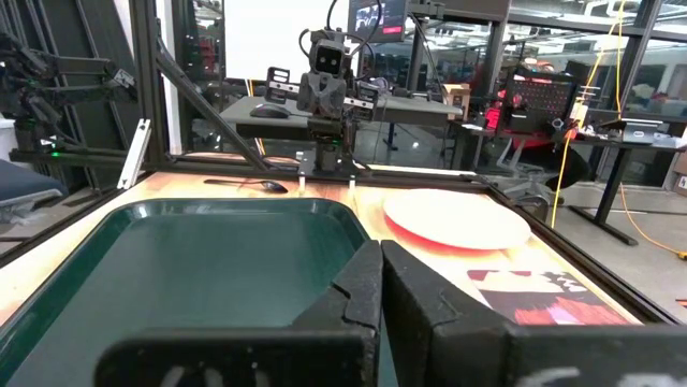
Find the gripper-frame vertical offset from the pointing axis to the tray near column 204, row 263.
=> down by 17 centimetres
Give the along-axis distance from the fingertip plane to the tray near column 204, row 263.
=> about 27 centimetres
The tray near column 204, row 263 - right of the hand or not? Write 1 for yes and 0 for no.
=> 0
